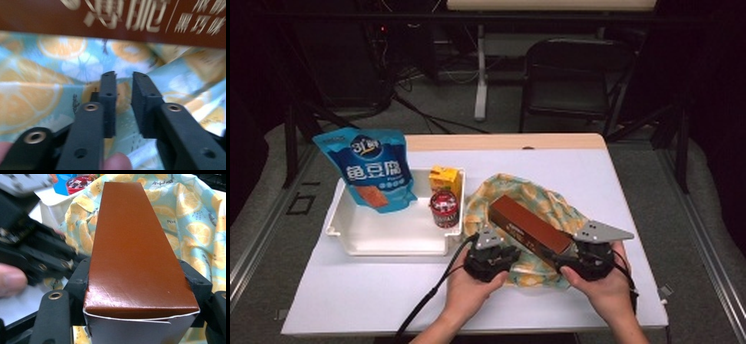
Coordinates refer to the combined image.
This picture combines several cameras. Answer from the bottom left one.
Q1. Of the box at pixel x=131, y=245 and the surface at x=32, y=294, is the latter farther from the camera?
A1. Yep

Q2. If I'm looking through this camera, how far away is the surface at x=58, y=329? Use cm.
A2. 5.0 centimetres

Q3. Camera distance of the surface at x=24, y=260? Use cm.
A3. 14.3 centimetres

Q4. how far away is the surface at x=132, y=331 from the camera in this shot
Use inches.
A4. 2.7 inches

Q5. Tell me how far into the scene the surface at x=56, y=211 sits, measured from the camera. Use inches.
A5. 9.5 inches

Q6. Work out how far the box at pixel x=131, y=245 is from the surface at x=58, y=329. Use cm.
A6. 6.2 centimetres

